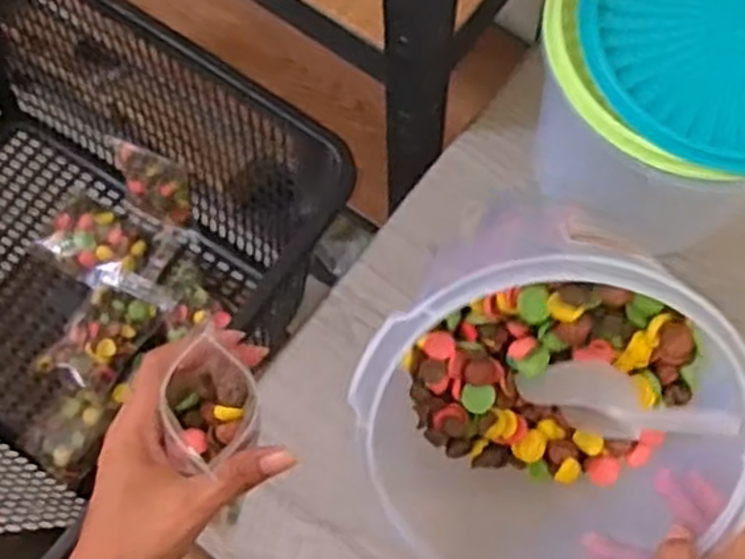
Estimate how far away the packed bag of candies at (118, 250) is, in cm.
99.5
